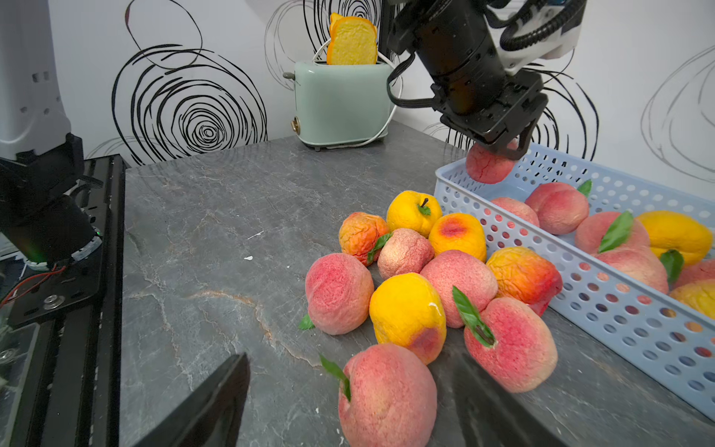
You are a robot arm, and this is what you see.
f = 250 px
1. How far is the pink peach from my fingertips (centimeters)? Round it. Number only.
32
